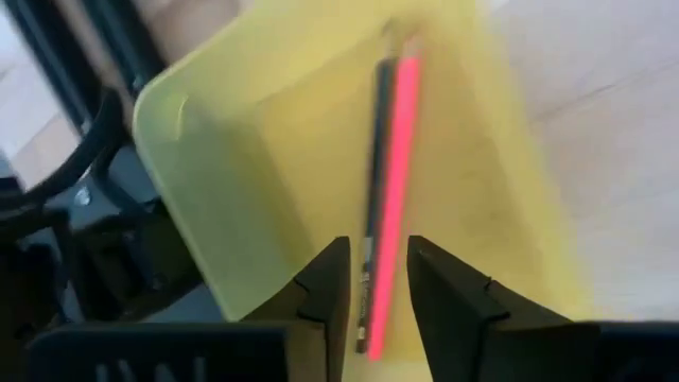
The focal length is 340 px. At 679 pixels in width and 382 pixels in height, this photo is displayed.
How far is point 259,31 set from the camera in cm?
17.6

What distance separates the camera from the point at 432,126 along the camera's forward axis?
0.532 ft

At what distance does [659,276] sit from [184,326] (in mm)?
193

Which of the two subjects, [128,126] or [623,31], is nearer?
[623,31]

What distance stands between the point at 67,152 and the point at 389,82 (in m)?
0.235

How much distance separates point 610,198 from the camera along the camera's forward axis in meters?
0.146

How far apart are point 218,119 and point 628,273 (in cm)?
21.3

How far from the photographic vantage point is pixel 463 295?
6.7 centimetres

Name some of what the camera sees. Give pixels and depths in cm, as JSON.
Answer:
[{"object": "red crayon", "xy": [394, 192], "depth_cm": 17.5}]

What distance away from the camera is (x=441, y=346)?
0.235 ft

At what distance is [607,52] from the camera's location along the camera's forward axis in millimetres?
133

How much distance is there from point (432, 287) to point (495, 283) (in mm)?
13

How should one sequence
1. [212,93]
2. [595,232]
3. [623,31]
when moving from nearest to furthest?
[623,31], [595,232], [212,93]

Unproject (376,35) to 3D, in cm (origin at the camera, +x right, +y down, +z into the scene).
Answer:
(1.5, -7.4, 15.9)

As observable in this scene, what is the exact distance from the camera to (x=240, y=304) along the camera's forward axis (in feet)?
0.546

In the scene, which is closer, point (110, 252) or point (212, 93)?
point (110, 252)

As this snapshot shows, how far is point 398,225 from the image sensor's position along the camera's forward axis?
181 millimetres

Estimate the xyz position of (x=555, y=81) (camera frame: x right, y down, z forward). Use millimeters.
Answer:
(88, -47, 141)
